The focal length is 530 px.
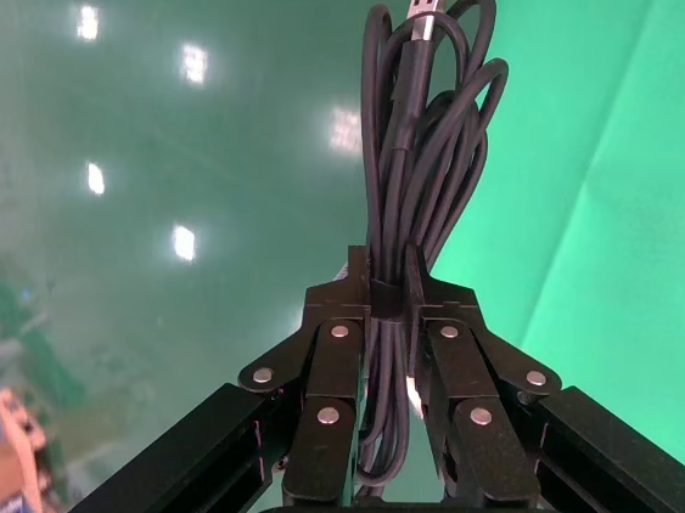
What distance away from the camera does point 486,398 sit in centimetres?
9.8

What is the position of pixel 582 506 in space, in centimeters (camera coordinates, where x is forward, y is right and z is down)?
(9.2, 4.3, 4.5)

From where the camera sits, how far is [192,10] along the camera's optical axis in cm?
58.1

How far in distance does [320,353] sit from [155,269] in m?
0.74

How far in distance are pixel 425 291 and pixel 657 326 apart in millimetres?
331

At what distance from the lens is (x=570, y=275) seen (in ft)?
1.38

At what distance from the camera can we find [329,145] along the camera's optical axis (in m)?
0.52

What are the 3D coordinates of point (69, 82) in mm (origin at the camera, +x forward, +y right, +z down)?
(783, -399, -256)

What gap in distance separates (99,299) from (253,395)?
37.43 inches

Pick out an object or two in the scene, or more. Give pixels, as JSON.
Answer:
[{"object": "data cable", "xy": [411, 163]}]

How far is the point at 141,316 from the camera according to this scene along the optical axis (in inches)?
34.47

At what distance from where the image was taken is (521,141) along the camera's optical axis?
0.41 metres

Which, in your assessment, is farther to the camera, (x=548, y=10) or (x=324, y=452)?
(x=548, y=10)

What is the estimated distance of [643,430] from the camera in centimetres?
41.9

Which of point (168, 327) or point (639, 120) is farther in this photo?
point (168, 327)

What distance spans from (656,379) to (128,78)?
2.239ft

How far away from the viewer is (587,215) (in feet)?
1.30

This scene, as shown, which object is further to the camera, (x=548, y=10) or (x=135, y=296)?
(x=135, y=296)
